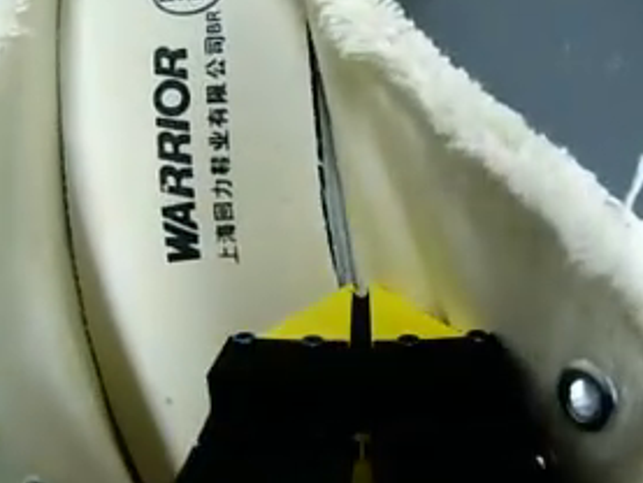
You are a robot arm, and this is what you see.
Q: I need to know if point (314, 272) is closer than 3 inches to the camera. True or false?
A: false
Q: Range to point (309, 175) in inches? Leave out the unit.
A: 4.3
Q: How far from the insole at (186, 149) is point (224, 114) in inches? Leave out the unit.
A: 0.5
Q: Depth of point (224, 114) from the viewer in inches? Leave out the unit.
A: 4.1
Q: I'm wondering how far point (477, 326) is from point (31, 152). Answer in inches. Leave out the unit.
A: 3.8
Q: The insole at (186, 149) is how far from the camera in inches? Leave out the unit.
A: 4.2
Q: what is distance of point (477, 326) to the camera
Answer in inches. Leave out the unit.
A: 3.5
